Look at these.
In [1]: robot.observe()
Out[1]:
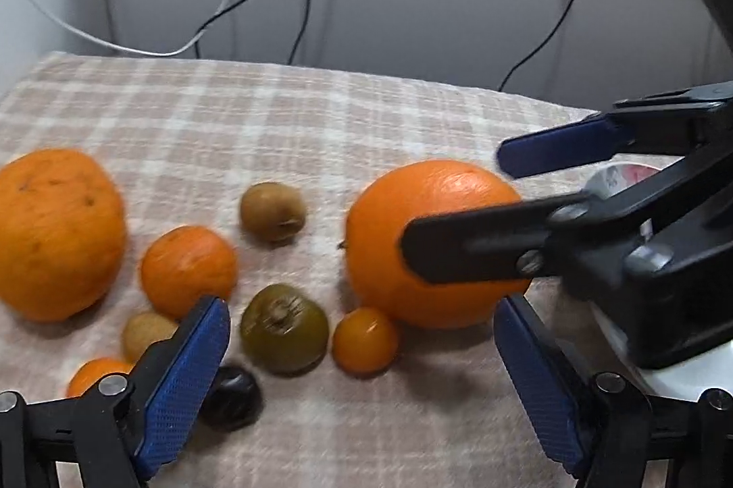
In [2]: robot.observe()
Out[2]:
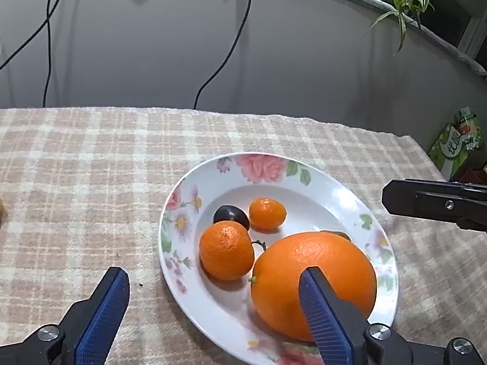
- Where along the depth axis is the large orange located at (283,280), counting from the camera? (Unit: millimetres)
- Estimated at 150 mm.
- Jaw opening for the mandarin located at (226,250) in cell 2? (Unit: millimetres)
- Approximately 33 mm.
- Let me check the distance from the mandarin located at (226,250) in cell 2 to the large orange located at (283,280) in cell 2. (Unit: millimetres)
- Just about 40 mm.
